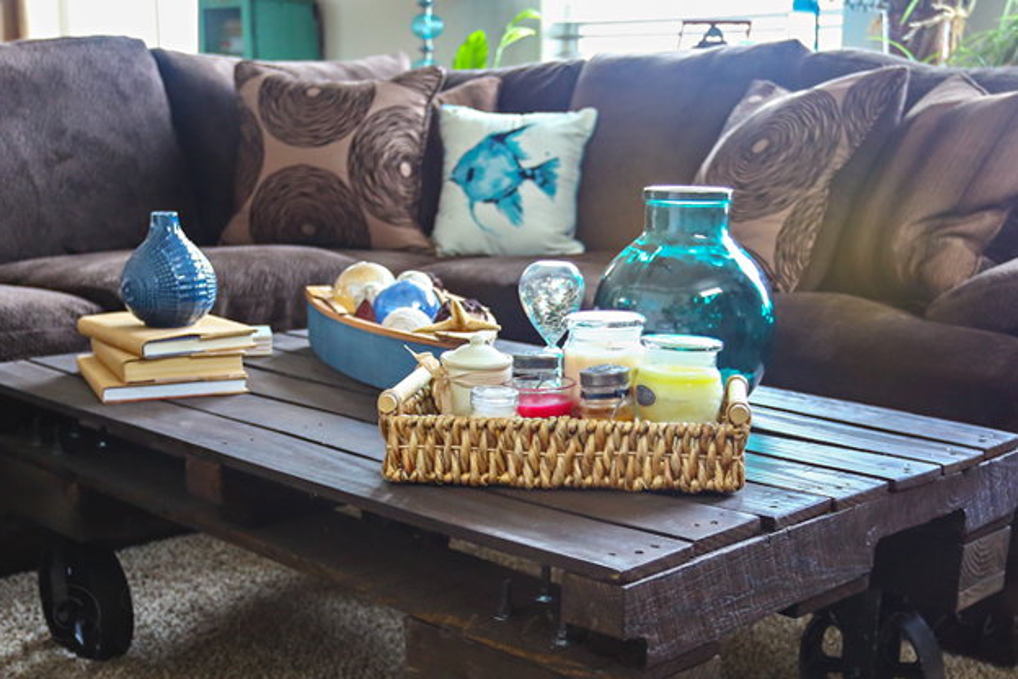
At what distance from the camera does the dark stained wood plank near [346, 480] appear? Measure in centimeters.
about 184.0 cm
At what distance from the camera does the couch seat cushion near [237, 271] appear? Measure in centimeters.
about 301.9 cm
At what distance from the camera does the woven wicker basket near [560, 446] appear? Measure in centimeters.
about 179.1 cm
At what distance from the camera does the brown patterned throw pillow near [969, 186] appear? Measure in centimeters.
about 257.0 cm
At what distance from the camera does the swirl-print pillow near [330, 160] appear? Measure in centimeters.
about 343.5 cm
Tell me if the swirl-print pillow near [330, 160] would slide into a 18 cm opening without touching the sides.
nope
